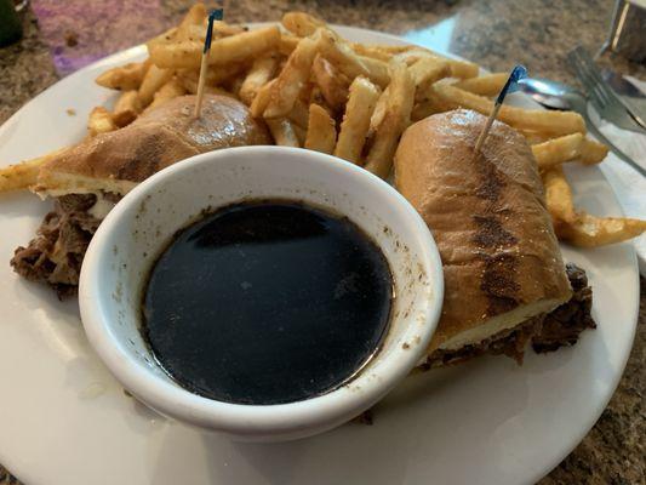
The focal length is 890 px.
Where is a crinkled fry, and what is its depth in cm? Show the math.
Position in the image: (392, 120)
Edge pixels: (377, 175), (405, 64)
Span in the image = sqrt((405 - 377)**2 + (175 - 64)**2) = 114 px
Actual span ~ 4.0 cm
Depth = focal length * actual span / span in the image = 890 * 4.0 / 114 = 31.2 cm
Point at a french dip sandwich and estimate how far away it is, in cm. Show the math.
Position in the image: (490, 240)
Edge pixels: (441, 114), (536, 347)
Span in the image = sqrt((536 - 441)**2 + (347 - 114)**2) = 252 px
Actual span ~ 7.4 cm
Depth = focal length * actual span / span in the image = 890 * 7.4 / 252 = 26.1 cm
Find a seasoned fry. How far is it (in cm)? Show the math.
Position in the image: (513, 112)
Edge pixels: (434, 92), (584, 130)
Span in the image = sqrt((584 - 434)**2 + (130 - 92)**2) = 155 px
Actual span ~ 5.6 cm
Depth = focal length * actual span / span in the image = 890 * 5.6 / 155 = 32.2 cm
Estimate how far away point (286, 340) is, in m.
0.238
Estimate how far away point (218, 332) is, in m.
0.238
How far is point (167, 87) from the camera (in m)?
0.333
